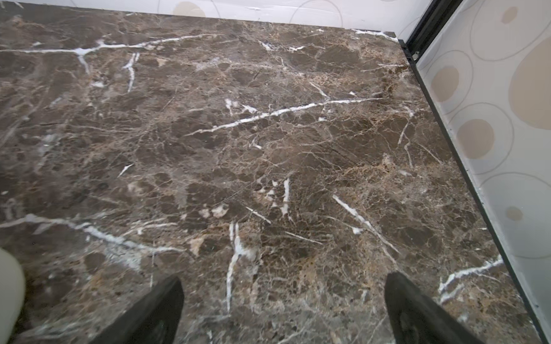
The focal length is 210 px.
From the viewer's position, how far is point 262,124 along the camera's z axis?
0.268m

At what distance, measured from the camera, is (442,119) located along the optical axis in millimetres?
361

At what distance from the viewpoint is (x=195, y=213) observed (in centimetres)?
21.6

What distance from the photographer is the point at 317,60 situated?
0.328m

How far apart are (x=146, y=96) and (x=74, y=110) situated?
3.03 inches

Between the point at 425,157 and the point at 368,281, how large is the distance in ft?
0.559

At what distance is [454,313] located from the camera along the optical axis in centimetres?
19.5

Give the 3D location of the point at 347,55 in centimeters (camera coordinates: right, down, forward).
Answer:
(12.0, -18.2, 34.0)

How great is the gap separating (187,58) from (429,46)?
1.427 ft

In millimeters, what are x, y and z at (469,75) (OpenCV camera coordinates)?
(307, -144, 316)

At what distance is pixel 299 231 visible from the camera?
8.52 inches

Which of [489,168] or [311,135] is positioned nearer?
[311,135]

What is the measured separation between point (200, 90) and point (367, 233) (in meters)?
0.263

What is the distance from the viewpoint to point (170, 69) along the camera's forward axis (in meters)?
0.294

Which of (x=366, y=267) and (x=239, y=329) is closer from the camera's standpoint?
(x=239, y=329)

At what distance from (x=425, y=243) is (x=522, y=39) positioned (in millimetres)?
280

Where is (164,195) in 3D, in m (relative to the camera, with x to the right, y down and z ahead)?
(-0.113, 0.023, 0.221)

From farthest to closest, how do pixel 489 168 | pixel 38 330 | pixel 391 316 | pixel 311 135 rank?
pixel 489 168 > pixel 311 135 > pixel 38 330 > pixel 391 316

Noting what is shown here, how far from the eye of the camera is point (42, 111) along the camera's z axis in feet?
0.821

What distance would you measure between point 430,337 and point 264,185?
0.182m

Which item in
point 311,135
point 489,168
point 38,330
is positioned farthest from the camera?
point 489,168

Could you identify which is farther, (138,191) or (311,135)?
(311,135)

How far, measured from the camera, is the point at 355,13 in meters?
0.363
